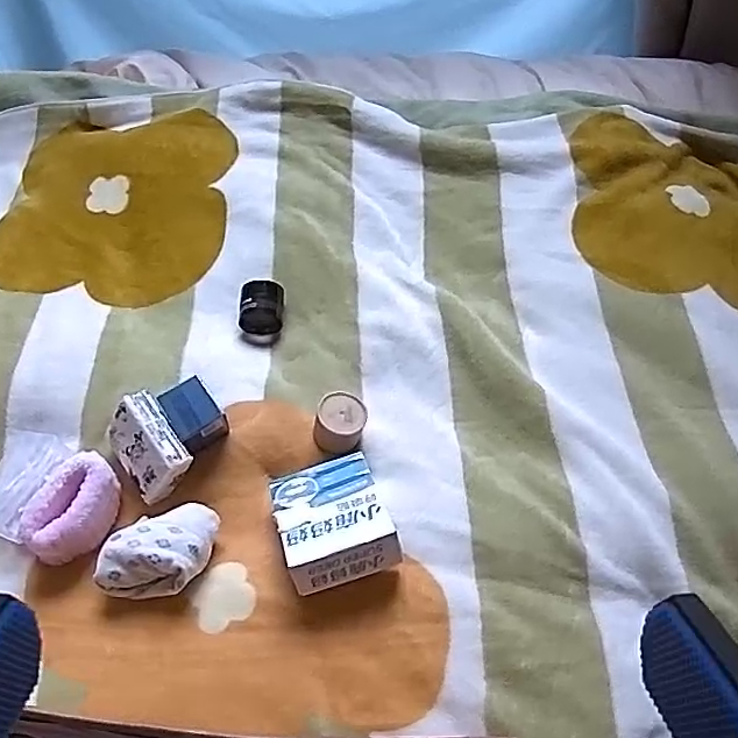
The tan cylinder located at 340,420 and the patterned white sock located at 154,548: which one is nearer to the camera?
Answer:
The patterned white sock.
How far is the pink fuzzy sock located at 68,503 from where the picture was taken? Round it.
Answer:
Approximately 43 centimeters.
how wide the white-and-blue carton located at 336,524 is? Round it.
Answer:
Approximately 6 centimeters.
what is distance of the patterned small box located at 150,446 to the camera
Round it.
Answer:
Approximately 44 centimeters.
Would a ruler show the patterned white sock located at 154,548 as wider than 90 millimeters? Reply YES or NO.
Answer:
NO.
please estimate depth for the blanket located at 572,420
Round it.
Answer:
Approximately 45 centimeters.
